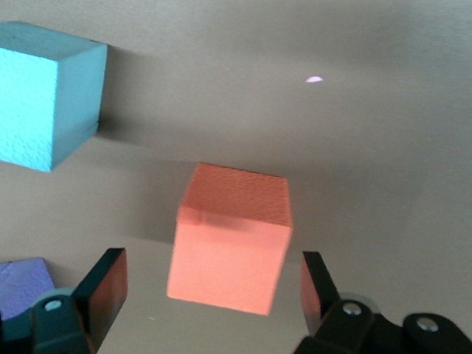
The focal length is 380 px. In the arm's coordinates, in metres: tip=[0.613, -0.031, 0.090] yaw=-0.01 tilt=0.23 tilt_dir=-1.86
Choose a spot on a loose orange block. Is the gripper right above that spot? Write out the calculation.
Loose orange block: pixel (232, 237)
Going straight down, the gripper lands at: (221, 231)
Offset right in the image ≈ 0.006 m
Offset up in the image ≈ -0.004 m
Image right, in the arm's axes = (cos(yaw), sin(yaw)) = (cos(-0.01), sin(-0.01)) = (1.000, -0.010)
Image up, in the arm's axes = (-sin(yaw), cos(yaw)) = (0.010, 1.000)
Move = offset right * image right + offset up * image up = 0.006 * (1.000, -0.010) + (-0.004) * (0.010, 1.000) = (0.006, -0.004) m
New position = tip + move = (0.613, -0.031) + (0.006, -0.004) = (0.619, -0.035) m
Distance to move = sqrt(0.006^2 + (-0.004)^2) = 0.007 m
Lined up (within 0.02 m)? 0.007 < 0.02, so yes
